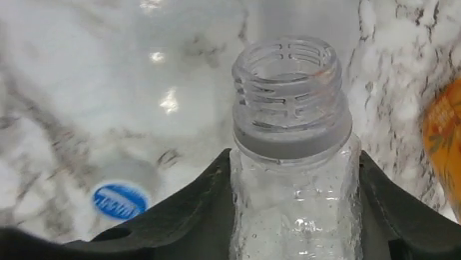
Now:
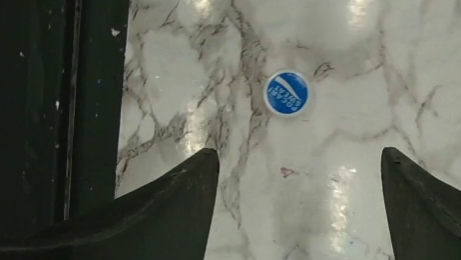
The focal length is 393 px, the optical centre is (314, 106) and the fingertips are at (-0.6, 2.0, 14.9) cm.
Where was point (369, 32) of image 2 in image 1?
[223, 114]
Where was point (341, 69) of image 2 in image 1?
[193, 155]
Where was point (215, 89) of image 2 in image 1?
[34, 184]
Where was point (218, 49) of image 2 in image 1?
[17, 144]
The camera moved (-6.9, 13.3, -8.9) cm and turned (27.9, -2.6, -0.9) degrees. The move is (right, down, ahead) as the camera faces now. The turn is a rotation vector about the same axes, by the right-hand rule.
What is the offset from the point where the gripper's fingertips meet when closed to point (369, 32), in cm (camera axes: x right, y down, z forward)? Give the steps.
In image 1: (223, 114)
Lens distortion: small
Without the rotation = (223, 114) rotated by (-27.9, 2.6, 0.9) degrees = (229, 322)
Shift in y = 322 - 32 = 290 px
Pixels from centre = 322 - 106 = 216 px
Depth = (focal length * move down - pixels from centre * move ahead) / shift = (393 * 13.3 - 216 * (-8.9)) / 290 = (5226.9 - (-1922.4)) / 290 = 7149.3 / 290 = 24.7 cm
Right of the camera = (x - centre x) * depth / focal length = (369 - 314) * 24.7 / 393 = 3.5 cm
Down from the camera = (y - centre y) * depth / focal length = (32 - 106) * 24.7 / 393 = -4.7 cm
Offset = (right, down, depth) - fingertips = (3.5, -4.7, 24.7) - (-0.6, 2.0, 14.9) = (4.1, -6.7, 9.8) cm
Between the fingers? no
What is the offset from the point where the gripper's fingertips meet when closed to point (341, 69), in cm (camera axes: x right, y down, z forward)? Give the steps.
In image 1: (193, 155)
Lens distortion: small
Without the rotation = (193, 155) rotated by (-27.9, 2.6, 0.9) degrees = (187, 376)
Shift in y = 376 - 69 = 307 px
Pixels from centre = 376 - 106 = 270 px
Depth = (focal length * move down - pixels from centre * move ahead) / shift = (393 * 13.3 - 270 * (-8.9)) / 307 = (5226.9 - (-2403)) / 307 = 7629.9 / 307 = 24.9 cm
Right of the camera = (x - centre x) * depth / focal length = (341 - 314) * 24.9 / 393 = 1.7 cm
Down from the camera = (y - centre y) * depth / focal length = (69 - 106) * 24.9 / 393 = -2.3 cm
Offset = (right, down, depth) - fingertips = (1.7, -2.3, 24.9) - (-0.6, 2.0, 14.9) = (2.3, -4.3, 10.0) cm
Between the fingers? no
